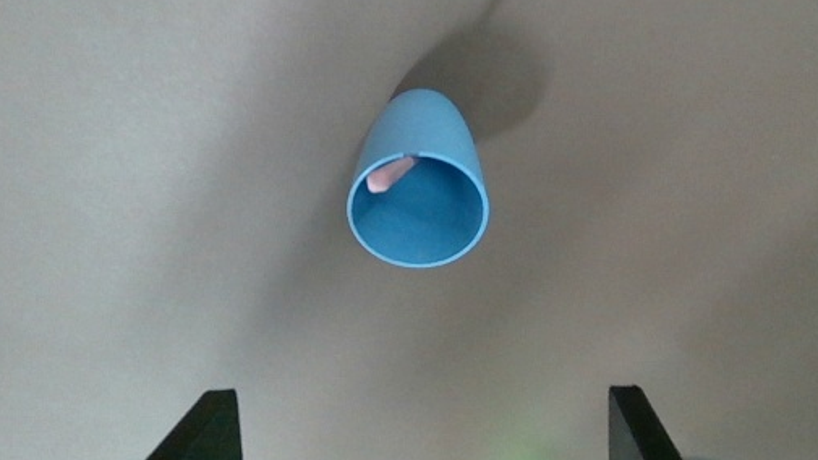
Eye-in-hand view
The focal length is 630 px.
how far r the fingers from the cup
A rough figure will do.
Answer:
Distance is 25 cm.
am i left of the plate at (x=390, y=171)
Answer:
The camera can't see the plate from here.
